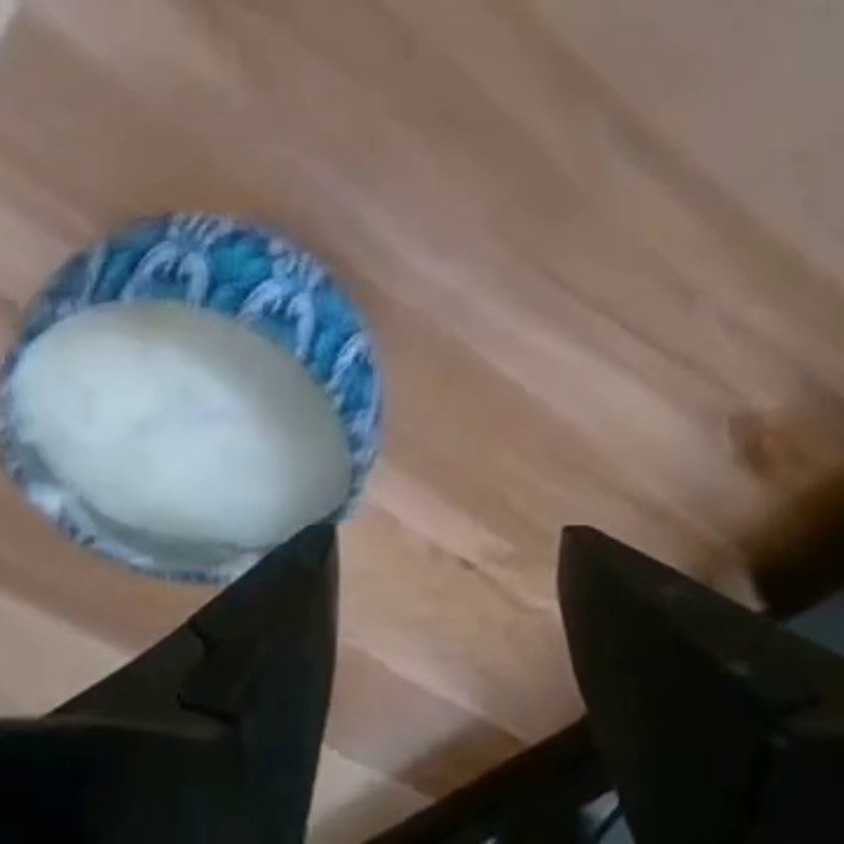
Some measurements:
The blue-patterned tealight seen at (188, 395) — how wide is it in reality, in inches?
2.5 inches.
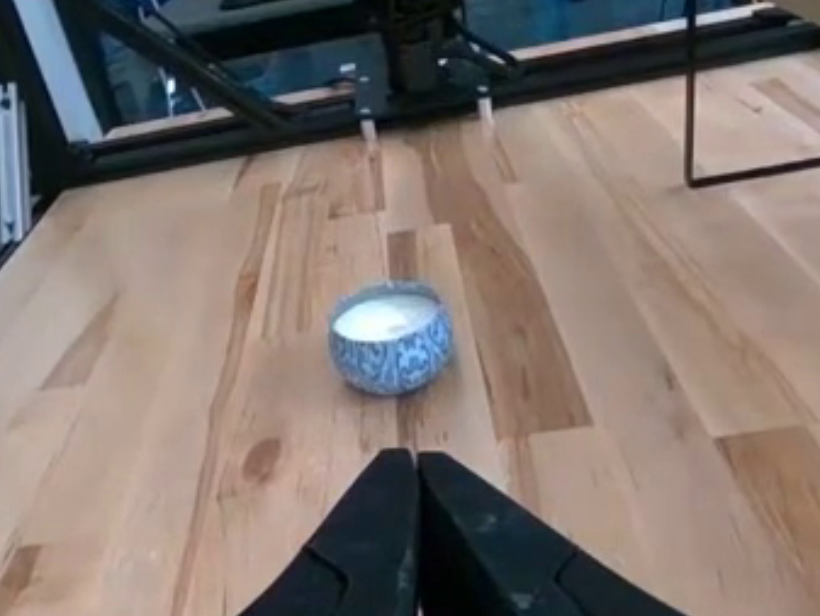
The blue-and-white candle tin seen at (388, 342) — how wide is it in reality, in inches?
2.4 inches.
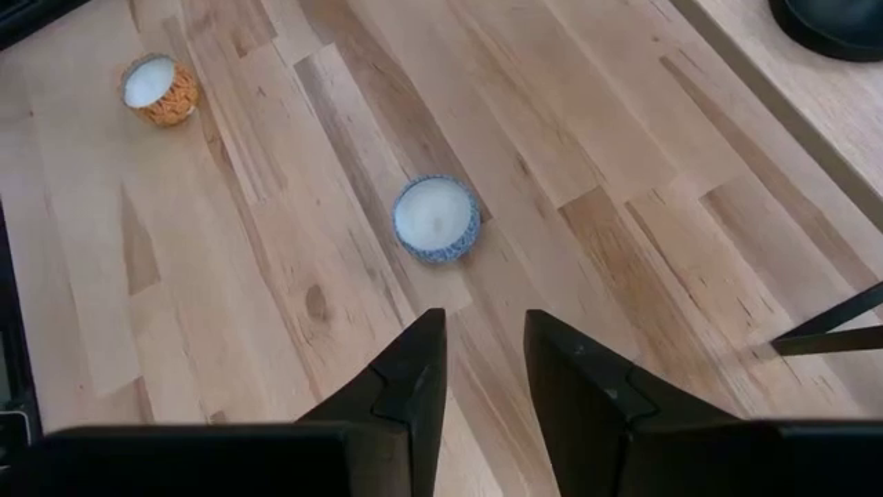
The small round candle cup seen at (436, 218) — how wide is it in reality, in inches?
2.5 inches.
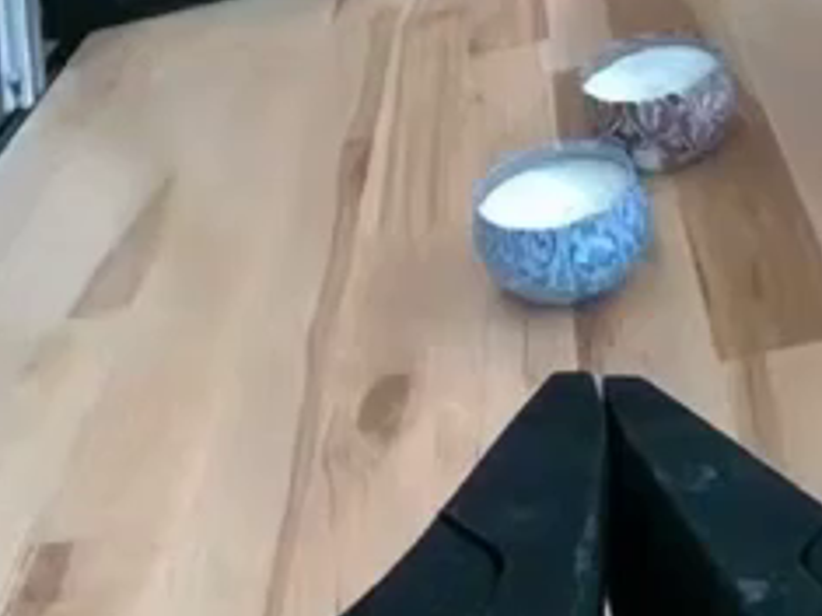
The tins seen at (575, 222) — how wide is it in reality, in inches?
2.4 inches.
